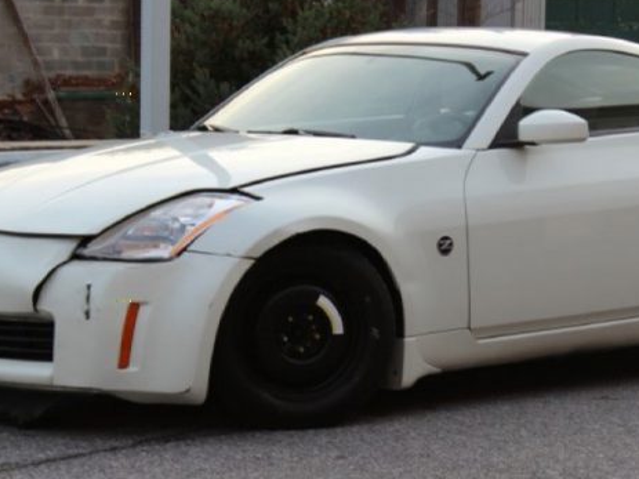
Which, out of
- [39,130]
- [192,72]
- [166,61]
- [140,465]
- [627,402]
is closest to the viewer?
[140,465]

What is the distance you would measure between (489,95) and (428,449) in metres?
1.57

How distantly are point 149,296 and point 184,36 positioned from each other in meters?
11.7

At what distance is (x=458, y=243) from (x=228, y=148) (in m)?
0.95

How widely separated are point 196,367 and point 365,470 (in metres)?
0.70

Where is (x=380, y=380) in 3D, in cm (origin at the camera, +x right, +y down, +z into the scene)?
(22, 51, 707)

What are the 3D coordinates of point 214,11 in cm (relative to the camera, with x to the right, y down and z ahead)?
(-96, -208, 1801)

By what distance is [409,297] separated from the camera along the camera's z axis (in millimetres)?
7084

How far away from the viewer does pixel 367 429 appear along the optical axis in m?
6.97

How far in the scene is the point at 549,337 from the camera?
7552mm

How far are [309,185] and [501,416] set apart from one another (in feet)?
3.78

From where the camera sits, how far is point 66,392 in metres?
6.69

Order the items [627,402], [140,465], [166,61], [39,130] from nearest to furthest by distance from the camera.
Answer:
[140,465] < [627,402] < [166,61] < [39,130]

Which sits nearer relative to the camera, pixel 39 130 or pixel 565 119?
pixel 565 119

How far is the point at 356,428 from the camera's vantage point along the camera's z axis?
6987 millimetres

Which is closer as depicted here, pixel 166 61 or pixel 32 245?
pixel 32 245

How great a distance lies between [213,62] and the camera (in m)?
18.1

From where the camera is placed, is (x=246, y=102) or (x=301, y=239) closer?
(x=301, y=239)

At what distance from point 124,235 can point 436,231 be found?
3.93ft

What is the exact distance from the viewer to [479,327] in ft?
24.0

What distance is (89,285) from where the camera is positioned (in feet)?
21.4

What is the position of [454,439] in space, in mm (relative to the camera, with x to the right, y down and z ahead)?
(470, 696, 6830)

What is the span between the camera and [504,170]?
7381 millimetres
